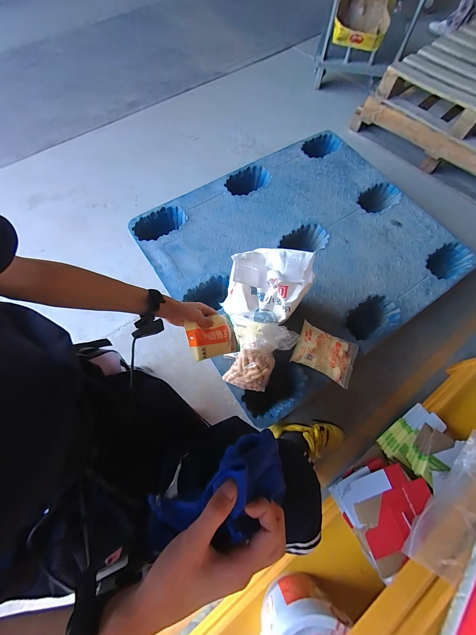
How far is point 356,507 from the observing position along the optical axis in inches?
28.12

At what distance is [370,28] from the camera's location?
62.52 inches

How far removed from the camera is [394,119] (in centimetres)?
158.1

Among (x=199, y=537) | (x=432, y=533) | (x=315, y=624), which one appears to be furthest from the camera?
(x=315, y=624)

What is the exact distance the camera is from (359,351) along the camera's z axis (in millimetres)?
972

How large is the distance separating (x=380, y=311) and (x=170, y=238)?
37.67 inches

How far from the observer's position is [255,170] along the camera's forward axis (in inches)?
50.22

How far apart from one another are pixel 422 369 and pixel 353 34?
199.7 centimetres

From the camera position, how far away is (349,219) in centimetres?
117.9

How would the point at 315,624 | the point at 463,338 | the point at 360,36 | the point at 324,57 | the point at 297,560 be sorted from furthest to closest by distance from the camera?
the point at 324,57 → the point at 360,36 → the point at 463,338 → the point at 297,560 → the point at 315,624

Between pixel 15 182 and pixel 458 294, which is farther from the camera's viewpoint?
pixel 15 182

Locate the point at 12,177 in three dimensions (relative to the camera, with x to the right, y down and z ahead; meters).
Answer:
(-1.545, -0.954, 1.678)

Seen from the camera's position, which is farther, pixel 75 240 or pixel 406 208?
pixel 75 240

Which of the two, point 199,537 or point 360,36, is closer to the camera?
point 199,537

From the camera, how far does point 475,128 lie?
1.34 metres

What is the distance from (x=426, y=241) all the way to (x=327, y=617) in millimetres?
1342

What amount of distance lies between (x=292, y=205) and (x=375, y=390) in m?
0.94

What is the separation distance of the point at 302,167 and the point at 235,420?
1.31 metres

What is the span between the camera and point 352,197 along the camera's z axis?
1.24 metres

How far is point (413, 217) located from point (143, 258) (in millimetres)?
1430

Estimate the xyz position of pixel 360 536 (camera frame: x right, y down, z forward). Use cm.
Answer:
(35.2, 63.4, 75.2)

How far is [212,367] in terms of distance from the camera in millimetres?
1195

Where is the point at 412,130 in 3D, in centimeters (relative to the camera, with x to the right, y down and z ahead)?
(108.3, -116.3, 157.3)
